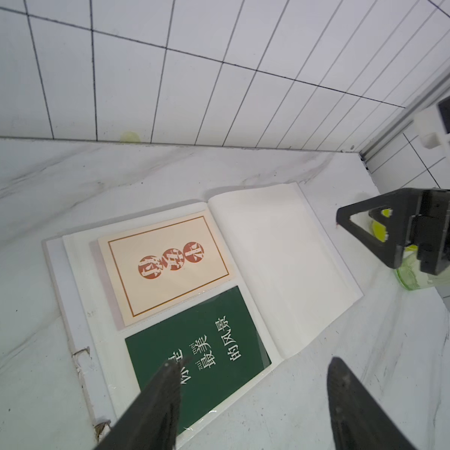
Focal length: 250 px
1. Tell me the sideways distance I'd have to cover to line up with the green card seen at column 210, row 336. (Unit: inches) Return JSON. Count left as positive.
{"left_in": 1.6}
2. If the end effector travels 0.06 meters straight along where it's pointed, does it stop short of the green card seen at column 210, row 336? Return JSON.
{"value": true}
